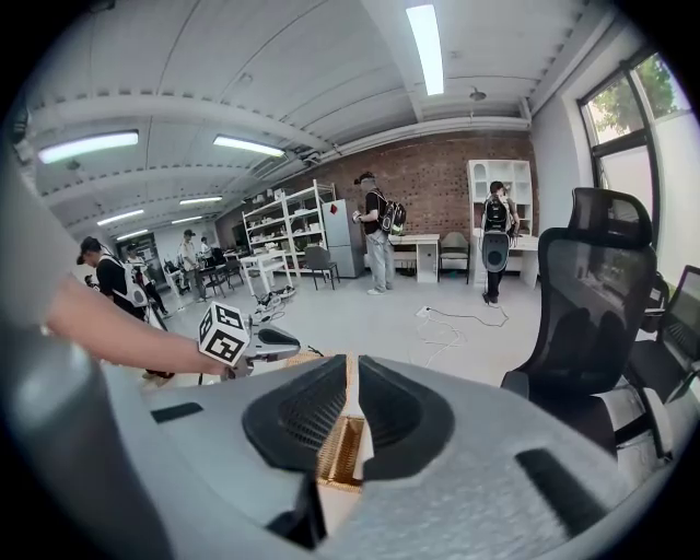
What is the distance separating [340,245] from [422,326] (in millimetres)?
2114

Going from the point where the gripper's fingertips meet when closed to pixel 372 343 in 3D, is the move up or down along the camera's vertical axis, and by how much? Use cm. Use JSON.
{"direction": "down", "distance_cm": 59.3}

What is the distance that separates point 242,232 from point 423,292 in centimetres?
567.3

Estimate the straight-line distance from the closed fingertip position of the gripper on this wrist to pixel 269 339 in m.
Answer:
0.28

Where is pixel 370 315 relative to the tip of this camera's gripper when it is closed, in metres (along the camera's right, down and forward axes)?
(0.219, 0.435, 1.830)

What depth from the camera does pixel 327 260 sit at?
265.8 cm

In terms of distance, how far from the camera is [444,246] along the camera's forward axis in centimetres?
261.6

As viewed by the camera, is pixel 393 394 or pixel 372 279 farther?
pixel 372 279

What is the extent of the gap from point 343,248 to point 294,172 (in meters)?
2.44

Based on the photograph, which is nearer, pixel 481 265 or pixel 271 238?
pixel 481 265

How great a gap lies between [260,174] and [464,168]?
4292 mm

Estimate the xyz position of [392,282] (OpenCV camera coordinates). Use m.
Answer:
(0.620, 0.124, 2.545)

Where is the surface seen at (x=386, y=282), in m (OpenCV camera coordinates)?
(0.530, 0.123, 2.533)

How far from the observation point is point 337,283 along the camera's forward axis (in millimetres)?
3140

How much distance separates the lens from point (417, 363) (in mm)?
1162

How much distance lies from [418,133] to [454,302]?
8.934ft

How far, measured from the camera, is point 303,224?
12.495 feet

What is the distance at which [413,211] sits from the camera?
2.80m

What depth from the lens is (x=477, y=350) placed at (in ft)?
3.69

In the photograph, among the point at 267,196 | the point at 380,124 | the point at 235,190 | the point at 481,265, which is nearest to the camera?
the point at 481,265

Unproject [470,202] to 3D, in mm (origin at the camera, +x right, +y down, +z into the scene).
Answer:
(1878, -1143, 2179)

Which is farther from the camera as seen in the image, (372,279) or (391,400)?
(372,279)

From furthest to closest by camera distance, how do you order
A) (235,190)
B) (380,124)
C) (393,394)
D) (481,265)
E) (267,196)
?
1. (235,190)
2. (267,196)
3. (380,124)
4. (481,265)
5. (393,394)

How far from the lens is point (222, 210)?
530.2 centimetres

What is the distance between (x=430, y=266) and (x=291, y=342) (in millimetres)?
2815

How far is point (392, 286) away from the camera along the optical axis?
2549 millimetres

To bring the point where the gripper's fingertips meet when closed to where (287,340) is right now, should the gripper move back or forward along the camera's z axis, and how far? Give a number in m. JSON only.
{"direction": "forward", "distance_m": 0.228}
